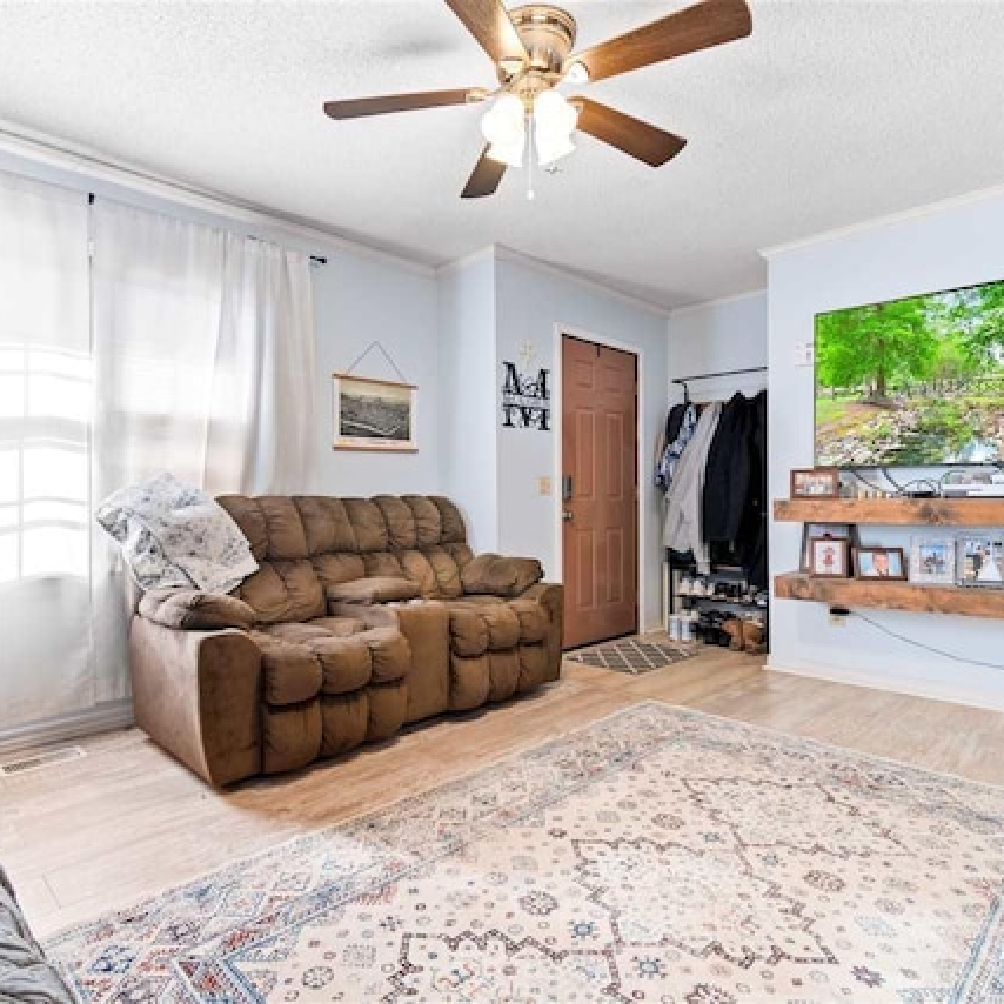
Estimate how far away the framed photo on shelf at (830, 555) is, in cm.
372.7
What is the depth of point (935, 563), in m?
3.330
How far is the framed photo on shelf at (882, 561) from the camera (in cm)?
346.9
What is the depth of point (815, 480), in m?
3.643
